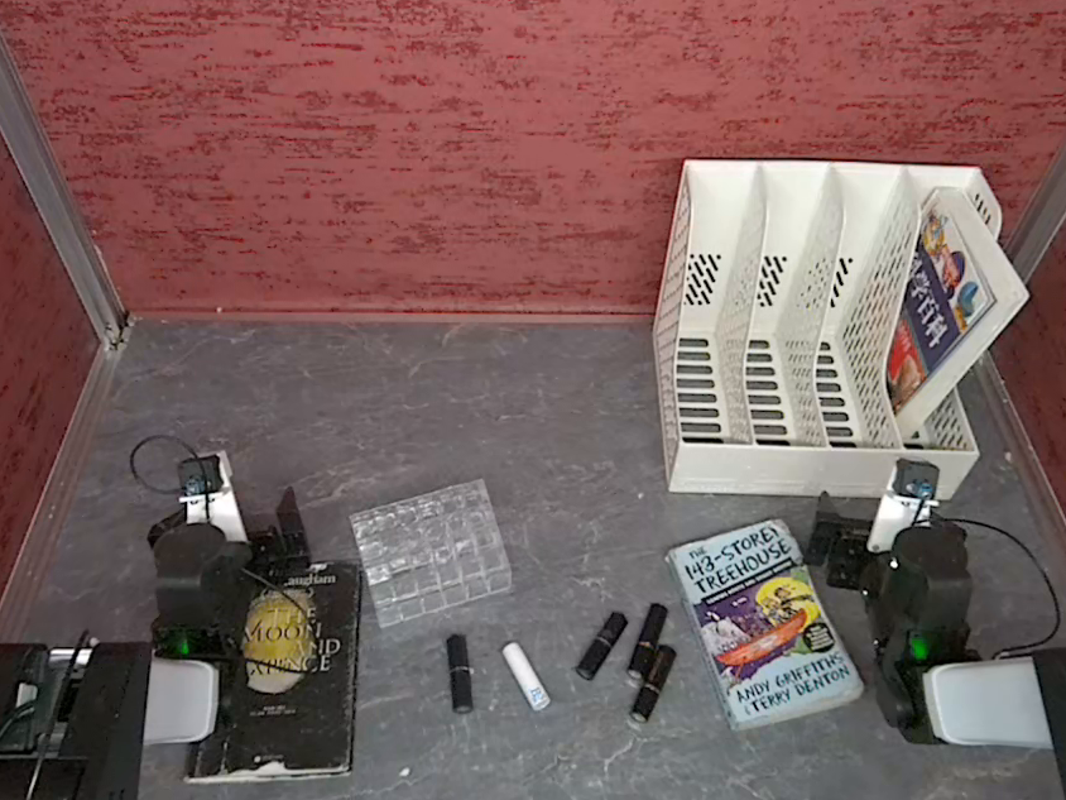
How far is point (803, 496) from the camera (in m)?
1.058
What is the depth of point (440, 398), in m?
1.160
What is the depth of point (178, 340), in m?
1.208
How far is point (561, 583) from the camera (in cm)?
98.7
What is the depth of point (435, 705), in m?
0.898
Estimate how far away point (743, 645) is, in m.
0.920
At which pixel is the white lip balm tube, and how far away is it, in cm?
(532, 686), 90.0 cm
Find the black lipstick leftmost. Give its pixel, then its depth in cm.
(460, 675), 91.0 cm
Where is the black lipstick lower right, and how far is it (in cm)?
(643, 702), 89.1 cm
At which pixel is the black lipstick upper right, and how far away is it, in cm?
(637, 669), 91.9 cm
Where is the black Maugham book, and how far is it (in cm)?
(292, 676), 89.4 cm
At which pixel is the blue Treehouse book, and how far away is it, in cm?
(774, 651), 91.2 cm
